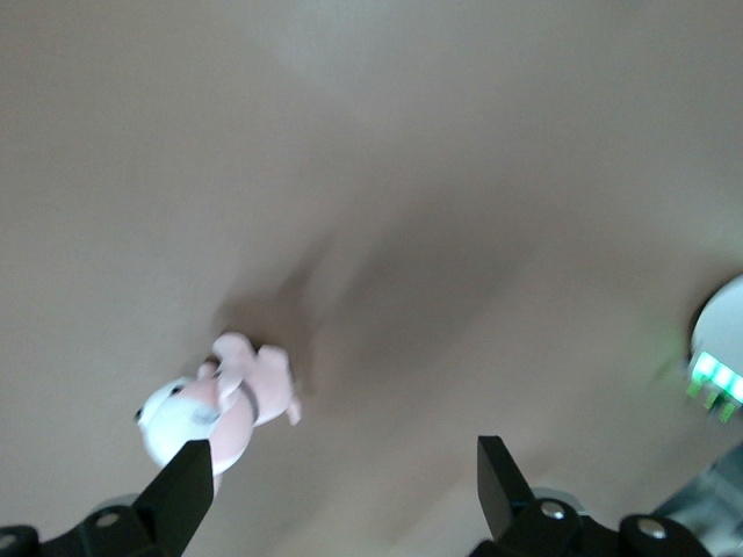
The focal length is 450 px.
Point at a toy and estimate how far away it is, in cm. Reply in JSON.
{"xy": [217, 406], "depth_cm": 44.4}
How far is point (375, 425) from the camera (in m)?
0.651
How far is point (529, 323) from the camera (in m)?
0.596
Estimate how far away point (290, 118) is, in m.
0.476
